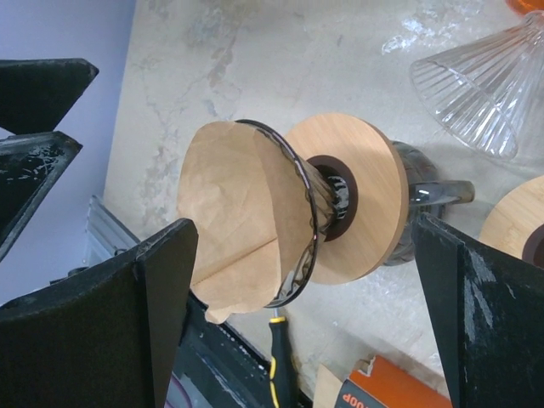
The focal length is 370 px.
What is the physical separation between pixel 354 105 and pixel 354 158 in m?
0.14

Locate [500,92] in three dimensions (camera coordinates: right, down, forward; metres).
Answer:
(0.174, -0.085, 0.267)

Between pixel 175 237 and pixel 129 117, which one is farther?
pixel 129 117

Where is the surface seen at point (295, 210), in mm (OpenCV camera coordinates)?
(12, 3, 179)

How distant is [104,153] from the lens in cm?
75.6

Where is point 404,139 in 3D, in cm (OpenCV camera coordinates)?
(12.0, -5.8, 32.7)

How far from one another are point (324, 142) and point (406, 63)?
13.8 centimetres

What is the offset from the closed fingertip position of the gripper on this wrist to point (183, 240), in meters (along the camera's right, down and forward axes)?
(-0.042, -0.015, -0.012)

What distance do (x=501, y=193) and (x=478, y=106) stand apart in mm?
71

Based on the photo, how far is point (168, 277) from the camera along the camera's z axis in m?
0.12

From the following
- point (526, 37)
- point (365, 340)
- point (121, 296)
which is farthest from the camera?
point (365, 340)

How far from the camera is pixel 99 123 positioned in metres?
0.73

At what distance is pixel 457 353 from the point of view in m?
0.10

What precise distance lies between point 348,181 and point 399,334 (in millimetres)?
172

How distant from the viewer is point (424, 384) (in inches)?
12.21

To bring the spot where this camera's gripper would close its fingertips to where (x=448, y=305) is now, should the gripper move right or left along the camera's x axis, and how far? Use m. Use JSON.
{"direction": "right", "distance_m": 0.041}

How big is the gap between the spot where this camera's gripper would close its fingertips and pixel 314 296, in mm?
262

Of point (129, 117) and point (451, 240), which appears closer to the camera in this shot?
point (451, 240)

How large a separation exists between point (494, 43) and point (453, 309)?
25.6 cm

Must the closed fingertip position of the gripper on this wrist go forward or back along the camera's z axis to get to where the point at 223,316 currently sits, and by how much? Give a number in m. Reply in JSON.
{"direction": "forward", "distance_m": 0.050}

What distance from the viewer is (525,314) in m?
0.07

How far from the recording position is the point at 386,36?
13.45 inches

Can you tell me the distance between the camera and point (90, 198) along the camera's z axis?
776 millimetres

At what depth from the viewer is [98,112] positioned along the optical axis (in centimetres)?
71.7

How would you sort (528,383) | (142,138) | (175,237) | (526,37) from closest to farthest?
(528,383)
(175,237)
(526,37)
(142,138)

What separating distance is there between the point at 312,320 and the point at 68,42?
23.67 inches

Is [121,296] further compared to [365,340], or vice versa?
[365,340]
